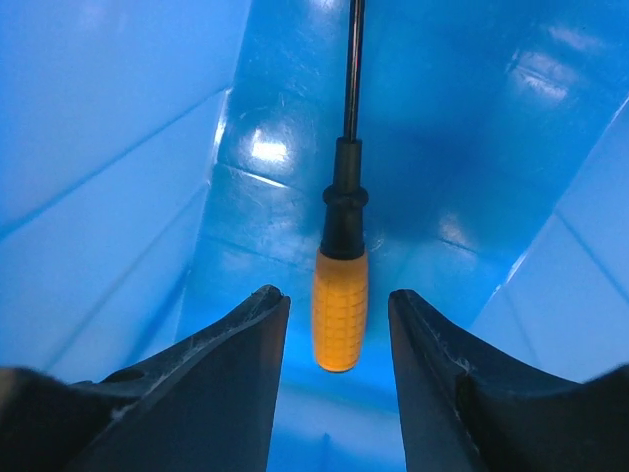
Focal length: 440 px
Seen from the camera, the bin located at (74, 170) lies at a depth of 7.2 centimeters.
Seen from the camera, the screwdriver located at (340, 318) lies at a depth of 16.3 centimeters.
The sideways correction needed to align the end effector with the bin located at (74, 170) is 4.2 centimeters to the left.
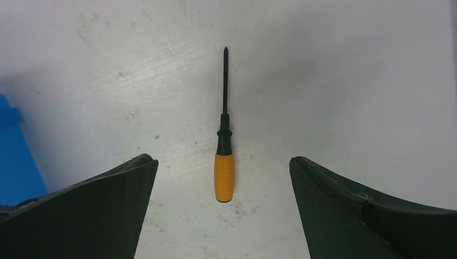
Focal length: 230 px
Seen from the camera, the screwdriver located at (224, 178) lies at a depth of 24.6 centimeters.
